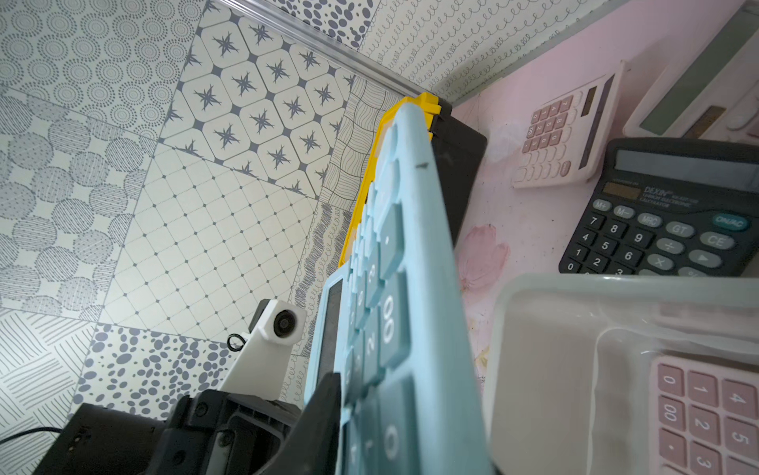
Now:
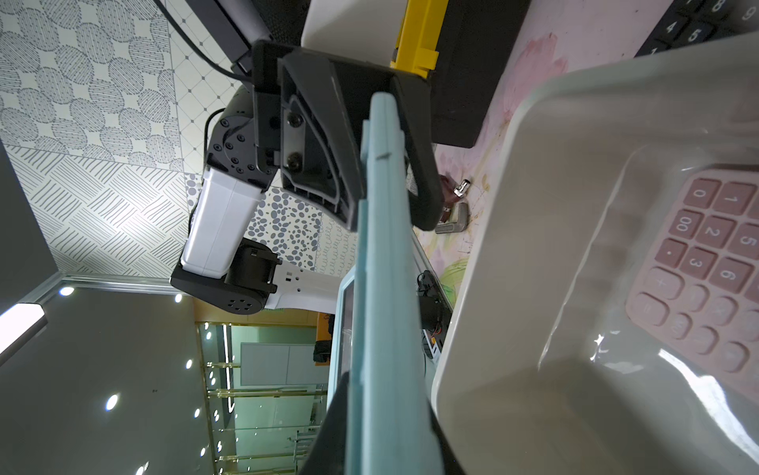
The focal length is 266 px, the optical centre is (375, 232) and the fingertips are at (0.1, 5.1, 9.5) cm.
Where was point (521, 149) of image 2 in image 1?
[510, 333]
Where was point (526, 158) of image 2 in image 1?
[516, 342]
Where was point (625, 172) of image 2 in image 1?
[597, 353]
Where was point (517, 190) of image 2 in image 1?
[514, 374]
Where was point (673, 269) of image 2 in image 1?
[684, 469]
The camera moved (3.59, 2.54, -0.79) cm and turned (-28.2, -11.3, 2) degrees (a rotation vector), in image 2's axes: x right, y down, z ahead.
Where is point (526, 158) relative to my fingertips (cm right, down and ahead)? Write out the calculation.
In image 1: (516, 342)
Lens distortion: small
Corrected for the turn = (516, 342) rotated by (28.2, 11.3, -2) degrees = (580, 204)
Parallax in x = 580 - 526 = 54 px
Pixels from centre = 580 - 375 = 205 px
Depth = (focal length * move right - pixels from centre * move ahead) / parallax = (266 * 3.59 - 205 * (-0.79)) / 54 = (954.94 - (-161.95)) / 54 = 1116.89 / 54 = 20.7 cm
Right of the camera: about 11.7 cm
Down from the camera: about -5.3 cm
From the fingertips = (right, down, depth) - fingertips = (11.7, -5.3, 20.7) - (0.1, 5.1, 9.5) = (11.6, -10.4, 11.2) cm
If I closed now, would that point be between the fingertips? no
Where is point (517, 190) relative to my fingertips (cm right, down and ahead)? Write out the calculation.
In image 1: (514, 374)
Lens distortion: small
Corrected for the turn = (514, 374) rotated by (28.2, 11.3, -2) degrees = (569, 233)
Parallax in x = 569 - 517 = 52 px
Pixels from centre = 569 - 375 = 194 px
Depth = (focal length * move right - pixels from centre * move ahead) / parallax = (266 * 3.59 - 194 * (-0.79)) / 52 = (954.94 - (-153.26)) / 52 = 1108.2 / 52 = 21.3 cm
Right of the camera: about 11.4 cm
Down from the camera: about -3.1 cm
From the fingertips = (right, down, depth) - fingertips = (11.4, -3.1, 21.3) - (0.1, 5.1, 9.5) = (11.3, -8.2, 11.8) cm
If I closed now, would that point be between the fingertips? no
